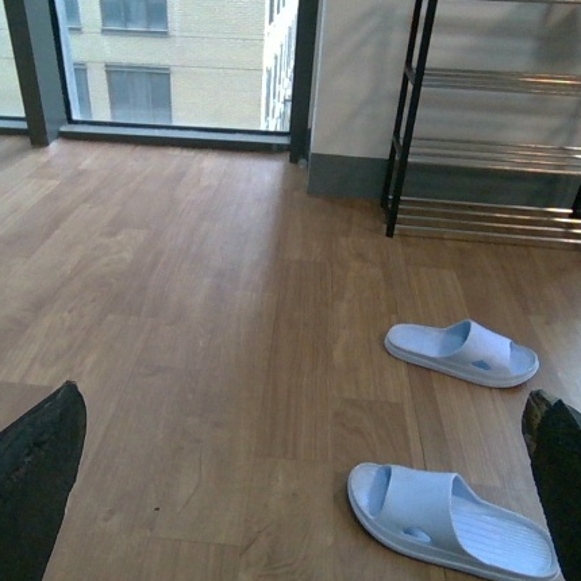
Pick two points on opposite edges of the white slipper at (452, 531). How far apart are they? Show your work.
True span ≈ 9.8 cm
Endpoints: (443, 565), (465, 484)
Span in the image = √((465 − 443)² + (565 − 484)²) = 84 px
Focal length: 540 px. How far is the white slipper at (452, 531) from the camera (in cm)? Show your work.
Distance from the camera = focal length × true span ÷ span in the image = 540 × 9.8 ÷ 84 = 63.0 cm
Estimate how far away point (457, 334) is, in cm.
89.8
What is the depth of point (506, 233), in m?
1.314
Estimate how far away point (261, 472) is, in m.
0.698
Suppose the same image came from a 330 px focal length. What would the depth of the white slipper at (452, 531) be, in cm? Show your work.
Distance from the camera = focal length × true span ÷ span in the image = 330 × 9.8 ÷ 84 = 38.5 cm
